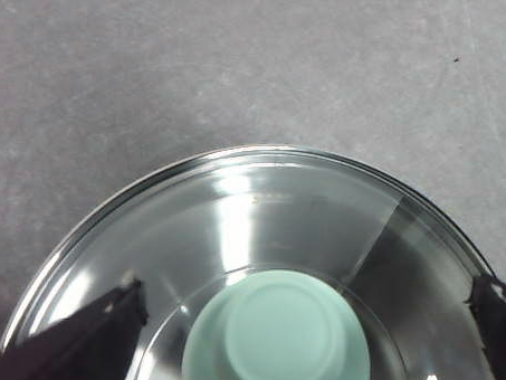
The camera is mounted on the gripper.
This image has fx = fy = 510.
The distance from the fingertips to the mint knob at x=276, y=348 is 1.6 cm.
